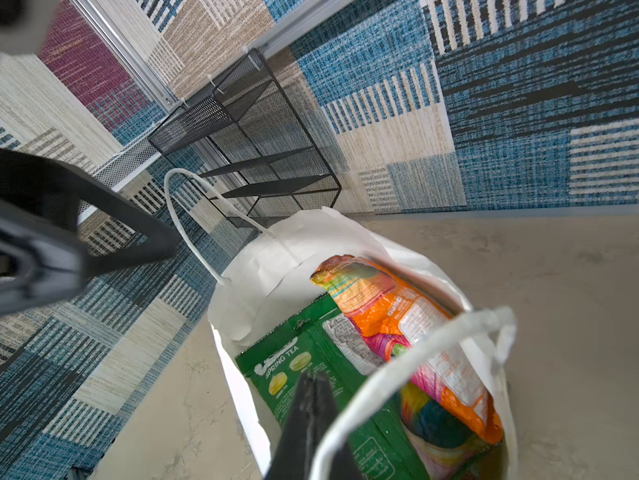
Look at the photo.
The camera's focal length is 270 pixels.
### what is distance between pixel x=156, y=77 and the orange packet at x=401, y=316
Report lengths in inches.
31.4 inches

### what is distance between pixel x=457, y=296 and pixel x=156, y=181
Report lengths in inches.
30.2 inches

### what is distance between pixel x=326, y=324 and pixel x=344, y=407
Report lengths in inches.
2.6 inches

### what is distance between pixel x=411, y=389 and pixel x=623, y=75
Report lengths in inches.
15.9 inches

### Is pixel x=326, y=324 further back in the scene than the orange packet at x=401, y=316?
Yep

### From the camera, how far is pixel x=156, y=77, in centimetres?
66.7 centimetres

